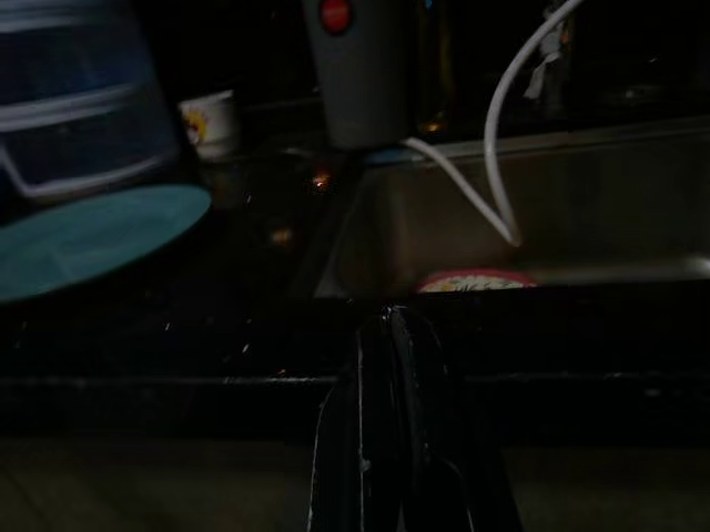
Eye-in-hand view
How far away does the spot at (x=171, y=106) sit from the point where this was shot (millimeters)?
700
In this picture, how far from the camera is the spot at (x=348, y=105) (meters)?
0.563
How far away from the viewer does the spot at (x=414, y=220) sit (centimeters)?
59.2
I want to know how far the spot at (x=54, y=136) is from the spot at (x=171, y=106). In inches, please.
6.9
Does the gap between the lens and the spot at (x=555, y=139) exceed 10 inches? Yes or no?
yes
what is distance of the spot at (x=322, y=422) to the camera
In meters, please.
0.080
